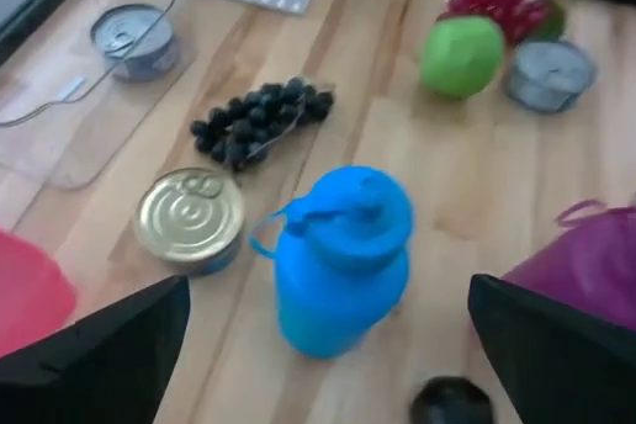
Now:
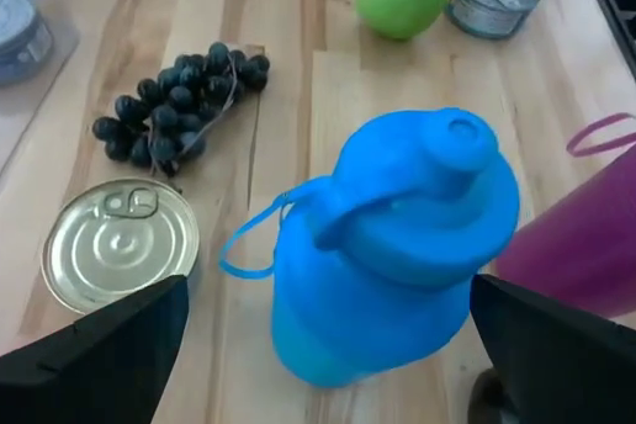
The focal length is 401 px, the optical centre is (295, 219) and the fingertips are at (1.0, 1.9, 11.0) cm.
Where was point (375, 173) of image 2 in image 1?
[326, 200]
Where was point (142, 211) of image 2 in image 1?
[209, 193]
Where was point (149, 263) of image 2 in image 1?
[205, 229]
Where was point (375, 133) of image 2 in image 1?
[334, 177]
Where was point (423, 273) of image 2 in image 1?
[348, 262]
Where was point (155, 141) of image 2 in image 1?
[231, 144]
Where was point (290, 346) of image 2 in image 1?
[286, 315]
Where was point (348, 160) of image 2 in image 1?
[316, 190]
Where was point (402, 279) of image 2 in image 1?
[338, 265]
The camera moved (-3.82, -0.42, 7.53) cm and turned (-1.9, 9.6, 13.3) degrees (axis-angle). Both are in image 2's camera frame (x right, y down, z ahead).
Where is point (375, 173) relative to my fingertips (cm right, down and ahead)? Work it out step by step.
Match in image 1: (326, 200)
Lens distortion: small
With the camera's turn undone = (326, 200) rotated by (1.9, -9.6, -13.3) degrees = (252, 188)
Parallax in x = 252 - 375 = -123 px
Pixels from centre = 252 - 295 = -43 px
Depth = (focal length · move right - pixels from centre · move ahead) / parallax = (401 · (-3.82) - (-43) · 7.53) / (-123) = (-1531.82 - (-323.79)) / (-123) = -1208.03 / (-123) = 9.8 cm
Right of the camera = (x - centre x) · depth / focal length = (375 - 295) · 9.8 / 401 = 2.0 cm
Down from the camera = (y - centre y) · depth / focal length = (173 - 219) · 9.8 / 401 = -1.1 cm
Offset = (right, down, depth) - fingertips = (2.0, -1.1, 9.8) - (1.0, 1.9, 11.0) = (1.0, -3.0, -1.2) cm
Between the fingers? no
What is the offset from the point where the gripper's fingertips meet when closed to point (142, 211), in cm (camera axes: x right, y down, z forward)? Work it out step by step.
Match in image 1: (209, 193)
Lens distortion: small
With the camera's turn undone = (209, 193) rotated by (1.9, -9.6, -13.3) degrees = (130, 208)
Parallax in x = 130 - 142 = -12 px
Pixels from centre = 130 - 295 = -165 px
Depth = (focal length · move right - pixels from centre · move ahead) / parallax = (401 · (-3.82) - (-165) · 7.53) / (-12) = (-1531.82 - (-1242.45)) / (-12) = -289.37 / (-12) = 24.1 cm
Right of the camera = (x - centre x) · depth / focal length = (142 - 295) · 24.1 / 401 = -9.2 cm
Down from the camera = (y - centre y) · depth / focal length = (211 - 219) · 24.1 / 401 = -0.5 cm
Offset = (right, down, depth) - fingertips = (-9.2, -0.5, 24.1) - (1.0, 1.9, 11.0) = (-10.2, -2.4, 13.1) cm
Between the fingers? no
